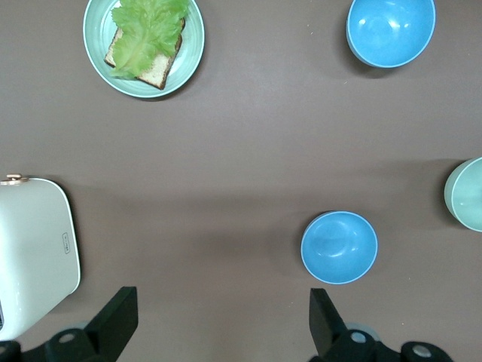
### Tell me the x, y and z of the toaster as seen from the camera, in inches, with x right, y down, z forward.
(-12.5, 4.2, 17.7)

